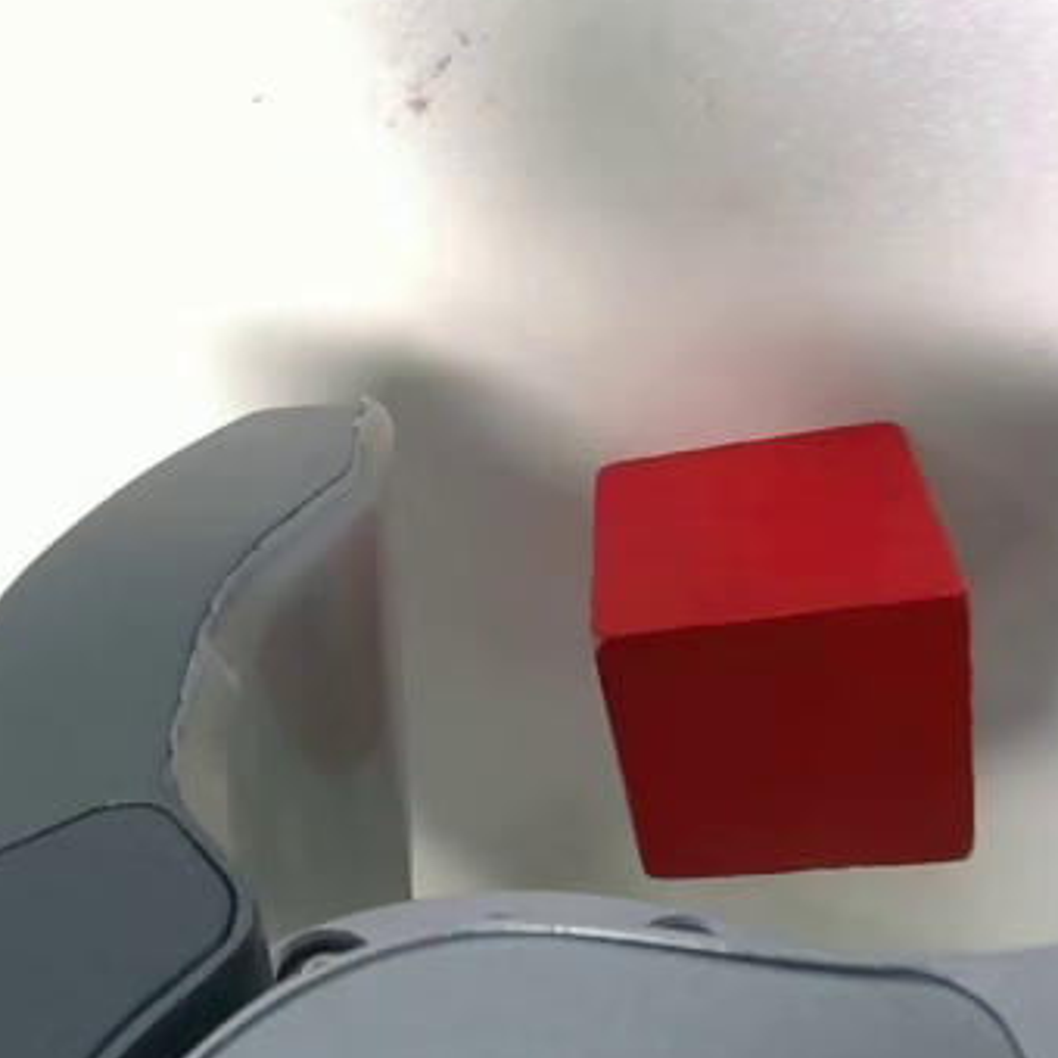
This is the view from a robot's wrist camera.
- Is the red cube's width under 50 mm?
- yes
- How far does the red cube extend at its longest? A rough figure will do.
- 54 mm
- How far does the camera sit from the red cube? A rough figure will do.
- 124 mm
